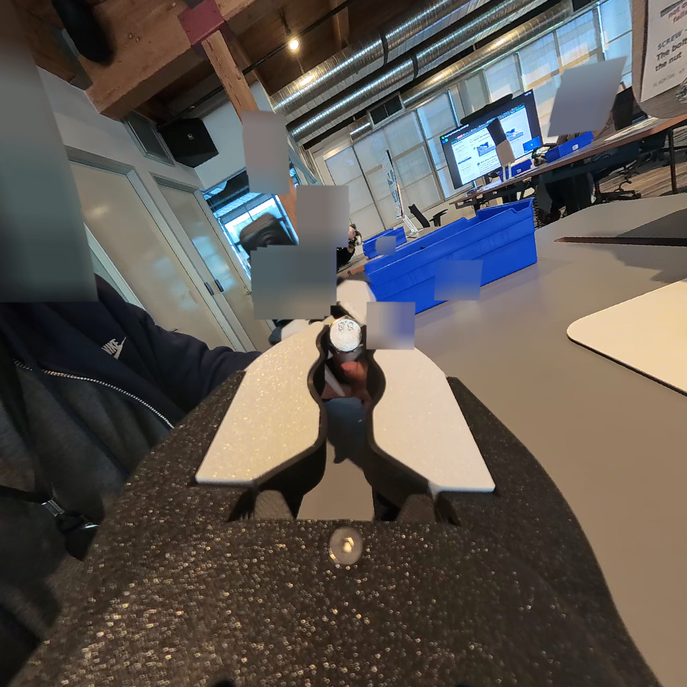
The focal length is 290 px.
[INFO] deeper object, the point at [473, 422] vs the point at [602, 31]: The point at [602, 31].
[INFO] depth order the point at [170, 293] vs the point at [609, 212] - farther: The point at [170, 293].
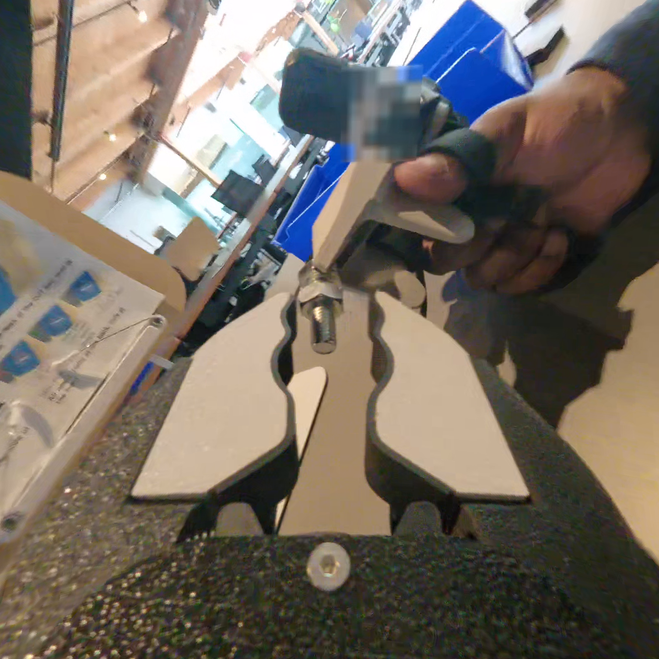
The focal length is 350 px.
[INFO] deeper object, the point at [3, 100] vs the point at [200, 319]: The point at [3, 100].
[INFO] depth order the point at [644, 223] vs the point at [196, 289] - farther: The point at [196, 289].
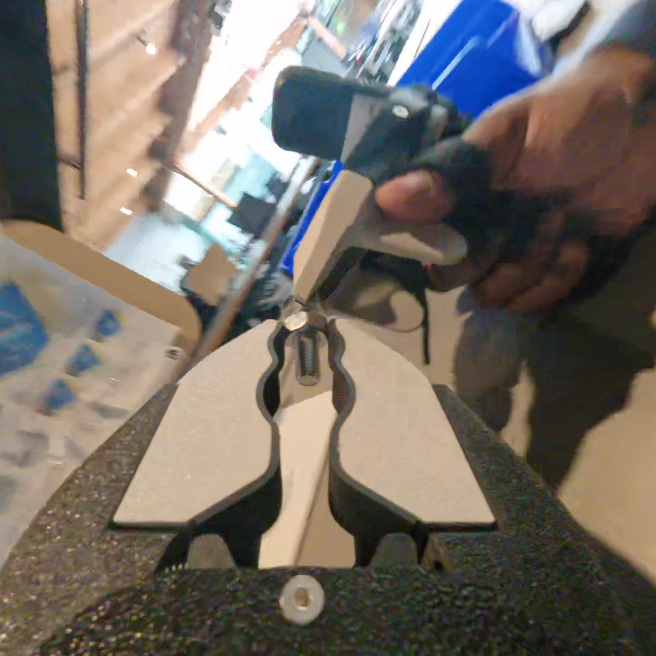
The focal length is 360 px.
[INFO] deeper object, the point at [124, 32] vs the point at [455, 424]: The point at [124, 32].
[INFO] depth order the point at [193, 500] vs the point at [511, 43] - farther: The point at [511, 43].
